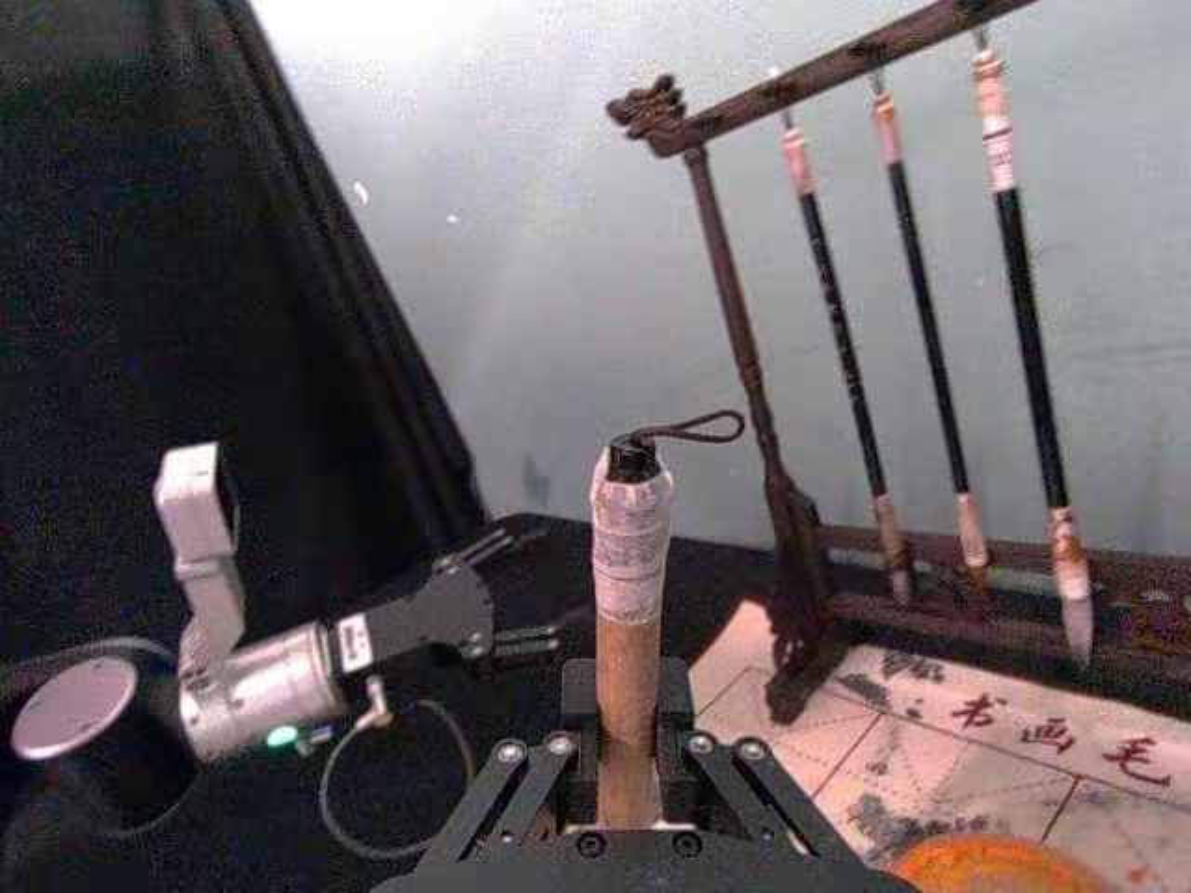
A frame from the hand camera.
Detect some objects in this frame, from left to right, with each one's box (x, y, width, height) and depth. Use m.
1. dark wooden brush rack: [609, 0, 582, 718]; 0.442 m
2. black calligraphy brush: [871, 73, 117, 547]; 0.347 m
3. black calligraphy brush: [973, 28, 121, 638]; 0.315 m

